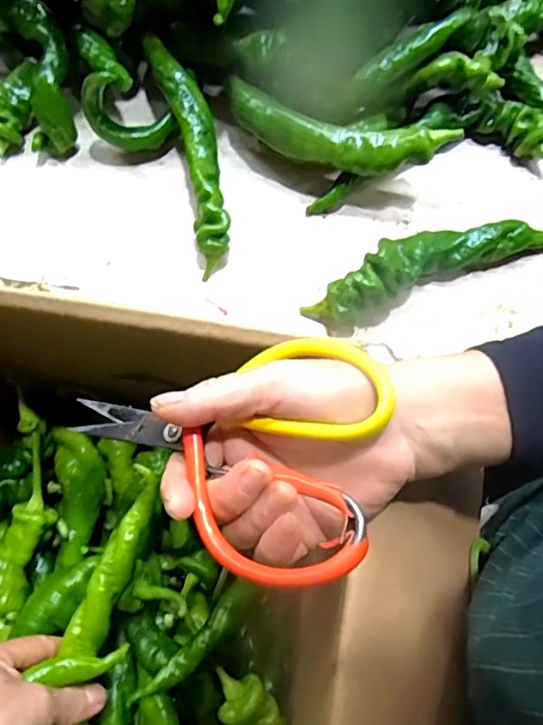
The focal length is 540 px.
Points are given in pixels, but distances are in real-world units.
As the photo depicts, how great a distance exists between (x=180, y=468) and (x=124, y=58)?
1.430 ft

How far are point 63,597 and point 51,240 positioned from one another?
293 mm

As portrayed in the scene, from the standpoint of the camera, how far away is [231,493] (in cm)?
23.9

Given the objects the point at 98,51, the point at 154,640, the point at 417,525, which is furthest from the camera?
the point at 98,51

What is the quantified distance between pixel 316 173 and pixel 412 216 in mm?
97

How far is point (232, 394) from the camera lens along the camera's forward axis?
0.811 feet

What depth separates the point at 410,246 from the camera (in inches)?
17.82

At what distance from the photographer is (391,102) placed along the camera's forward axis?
1.629 feet

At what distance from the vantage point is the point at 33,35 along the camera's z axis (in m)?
0.466

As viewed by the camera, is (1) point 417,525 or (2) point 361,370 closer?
(2) point 361,370

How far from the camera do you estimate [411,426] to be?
25.6 centimetres

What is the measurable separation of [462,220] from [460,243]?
0.186ft

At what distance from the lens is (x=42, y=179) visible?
49.7 cm

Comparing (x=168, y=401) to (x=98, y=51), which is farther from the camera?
(x=98, y=51)

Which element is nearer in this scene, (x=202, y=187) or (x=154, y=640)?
(x=154, y=640)

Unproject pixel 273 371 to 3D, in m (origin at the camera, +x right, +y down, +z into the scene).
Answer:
(0.001, 0.004, 0.251)

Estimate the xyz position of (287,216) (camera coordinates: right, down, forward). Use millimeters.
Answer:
(14, -133, 499)

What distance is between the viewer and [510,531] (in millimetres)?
349

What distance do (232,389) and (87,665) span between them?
22.1 cm

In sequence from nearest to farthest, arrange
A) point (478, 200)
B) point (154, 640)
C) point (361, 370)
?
point (361, 370) → point (154, 640) → point (478, 200)

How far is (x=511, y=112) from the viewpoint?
0.509 metres

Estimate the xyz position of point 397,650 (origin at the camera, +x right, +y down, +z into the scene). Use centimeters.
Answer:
(6.5, 14.8, 27.7)

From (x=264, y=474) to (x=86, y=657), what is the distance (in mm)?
211
